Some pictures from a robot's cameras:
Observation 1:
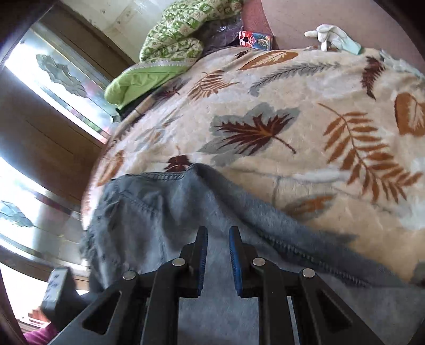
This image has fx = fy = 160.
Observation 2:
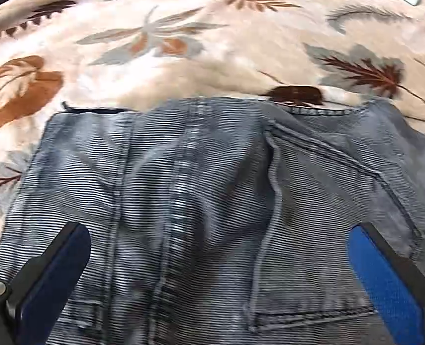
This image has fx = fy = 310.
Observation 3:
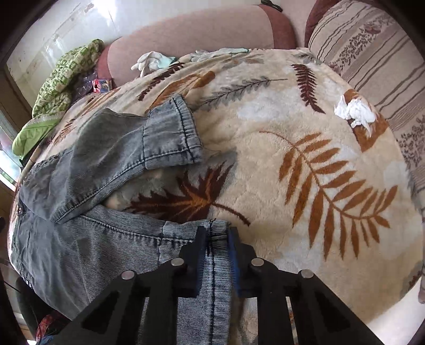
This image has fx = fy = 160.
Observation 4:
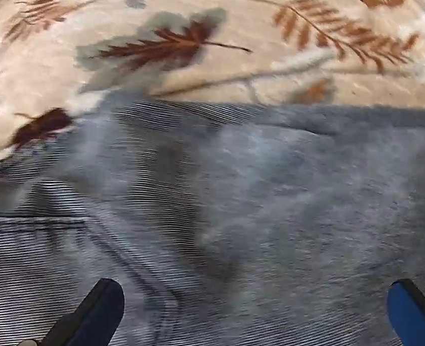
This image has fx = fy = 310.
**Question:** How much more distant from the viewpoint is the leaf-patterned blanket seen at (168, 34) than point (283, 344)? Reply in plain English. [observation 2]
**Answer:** With point (283, 344) set to zero depth, the leaf-patterned blanket seen at (168, 34) sits at 0.188 metres.

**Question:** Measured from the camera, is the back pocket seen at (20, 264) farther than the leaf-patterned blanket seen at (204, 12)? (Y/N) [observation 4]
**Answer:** N

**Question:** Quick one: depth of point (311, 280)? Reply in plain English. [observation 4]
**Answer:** The distance between the lens and point (311, 280) is 0.135 metres.

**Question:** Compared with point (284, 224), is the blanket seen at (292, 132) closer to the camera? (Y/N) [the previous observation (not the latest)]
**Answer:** N

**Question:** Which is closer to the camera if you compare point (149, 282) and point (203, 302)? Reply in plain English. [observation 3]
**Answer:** For point (149, 282) versus point (203, 302), closer to the camera is point (149, 282).

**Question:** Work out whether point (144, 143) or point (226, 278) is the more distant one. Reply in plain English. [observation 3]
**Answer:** In terms of distance to the camera, between point (144, 143) and point (226, 278) the larger belongs to point (144, 143).

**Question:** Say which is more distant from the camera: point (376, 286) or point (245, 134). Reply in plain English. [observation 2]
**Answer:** Of point (376, 286) and point (245, 134), the more distant from the viewpoint is point (245, 134).

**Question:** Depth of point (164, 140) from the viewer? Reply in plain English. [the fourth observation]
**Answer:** Along the camera's viewing axis, point (164, 140) is 0.173 metres out.

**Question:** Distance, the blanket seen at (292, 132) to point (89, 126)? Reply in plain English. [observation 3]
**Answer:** Between the blanket seen at (292, 132) and point (89, 126), the distance is 0.297 metres.

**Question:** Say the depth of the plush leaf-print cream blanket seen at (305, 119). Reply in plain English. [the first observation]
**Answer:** From the lens, the plush leaf-print cream blanket seen at (305, 119) is about 0.197 metres away.

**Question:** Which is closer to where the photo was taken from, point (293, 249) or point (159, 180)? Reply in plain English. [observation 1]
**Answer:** From the camera's viewpoint, the closer of point (293, 249) and point (159, 180) is point (293, 249).

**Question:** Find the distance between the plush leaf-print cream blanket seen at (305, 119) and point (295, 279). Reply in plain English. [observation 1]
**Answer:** As the crow flies, the plush leaf-print cream blanket seen at (305, 119) to point (295, 279) is 0.215 metres.

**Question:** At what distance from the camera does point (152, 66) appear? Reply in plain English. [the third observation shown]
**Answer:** From where the picture was taken, point (152, 66) is about 0.425 metres away.

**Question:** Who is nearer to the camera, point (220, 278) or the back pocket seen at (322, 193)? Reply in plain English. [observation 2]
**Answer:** Depth-wise, of point (220, 278) and the back pocket seen at (322, 193), the nearer is point (220, 278).

